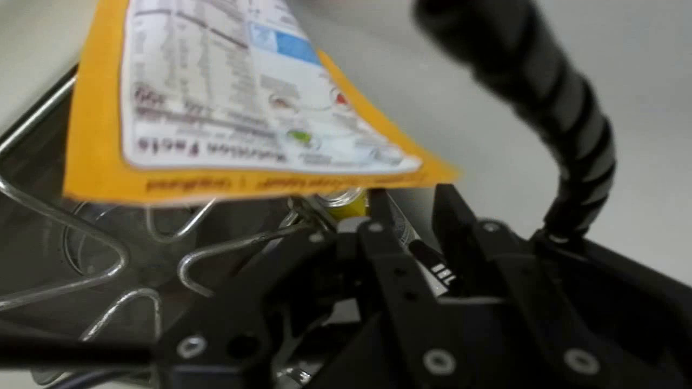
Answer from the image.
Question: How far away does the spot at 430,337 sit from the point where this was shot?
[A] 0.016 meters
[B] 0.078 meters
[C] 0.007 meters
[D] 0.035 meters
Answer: B

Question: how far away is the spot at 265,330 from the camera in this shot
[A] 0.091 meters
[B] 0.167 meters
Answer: A

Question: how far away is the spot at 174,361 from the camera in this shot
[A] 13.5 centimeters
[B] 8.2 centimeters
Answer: B

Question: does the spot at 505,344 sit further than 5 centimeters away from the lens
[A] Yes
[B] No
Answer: A

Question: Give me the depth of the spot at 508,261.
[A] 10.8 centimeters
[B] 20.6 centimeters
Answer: A

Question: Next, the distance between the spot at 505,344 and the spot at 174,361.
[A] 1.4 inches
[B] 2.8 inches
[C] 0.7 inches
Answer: B

